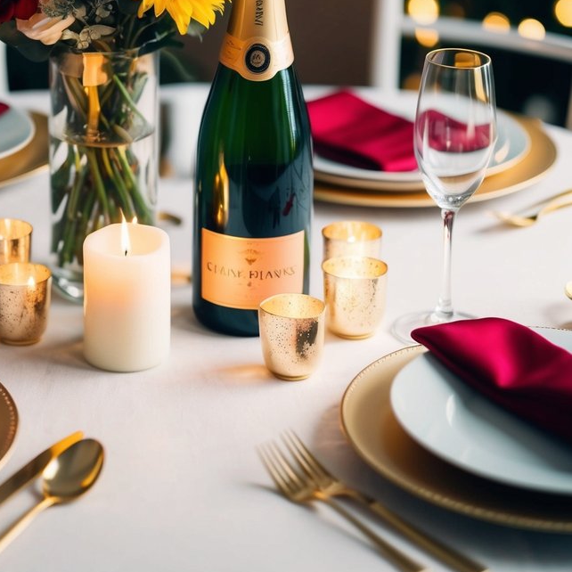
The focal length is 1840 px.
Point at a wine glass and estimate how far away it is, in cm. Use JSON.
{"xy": [451, 151], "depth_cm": 134.2}
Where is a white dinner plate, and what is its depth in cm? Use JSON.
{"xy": [412, 180], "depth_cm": 158.2}
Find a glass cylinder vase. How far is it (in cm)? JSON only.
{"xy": [99, 151], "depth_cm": 140.5}
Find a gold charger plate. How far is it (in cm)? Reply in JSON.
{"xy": [486, 189], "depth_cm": 159.3}
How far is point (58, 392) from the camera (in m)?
1.28
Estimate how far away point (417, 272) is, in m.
1.47
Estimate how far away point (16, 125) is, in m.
1.71
